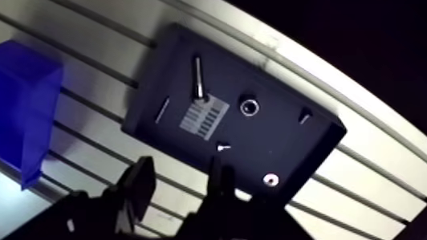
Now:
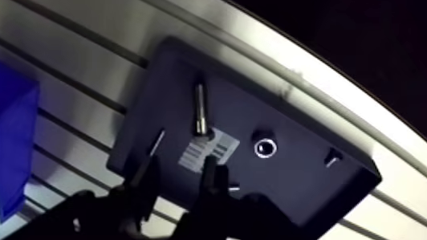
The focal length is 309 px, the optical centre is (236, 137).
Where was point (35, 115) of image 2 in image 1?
[58, 93]
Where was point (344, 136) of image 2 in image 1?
[313, 98]
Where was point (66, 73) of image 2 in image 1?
[88, 55]
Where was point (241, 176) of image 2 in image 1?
[231, 136]
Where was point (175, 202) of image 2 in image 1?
[179, 159]
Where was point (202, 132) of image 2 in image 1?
[199, 95]
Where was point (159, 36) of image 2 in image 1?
[165, 23]
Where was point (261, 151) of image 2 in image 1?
[246, 110]
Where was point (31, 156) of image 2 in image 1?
[50, 133]
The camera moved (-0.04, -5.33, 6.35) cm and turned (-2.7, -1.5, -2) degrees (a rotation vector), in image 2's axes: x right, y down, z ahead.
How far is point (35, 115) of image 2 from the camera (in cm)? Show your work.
Match in image 1: (58, 93)
Lens distortion: too large to triangulate
Depth ≈ 26.4 cm
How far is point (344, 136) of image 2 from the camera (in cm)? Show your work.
Match in image 1: (313, 98)
Lens distortion: too large to triangulate
Depth ≈ 25.9 cm
